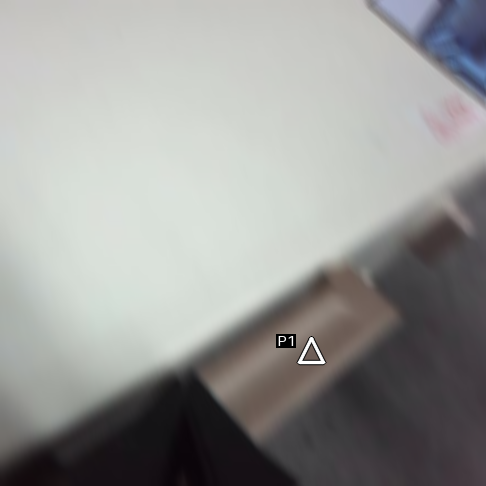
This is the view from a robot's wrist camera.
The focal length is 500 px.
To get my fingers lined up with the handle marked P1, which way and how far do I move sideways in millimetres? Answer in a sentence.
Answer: Measured sideways from the fingers, the position of the handle marked P1 is 37 mm right.
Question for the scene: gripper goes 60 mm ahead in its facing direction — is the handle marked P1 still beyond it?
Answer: no
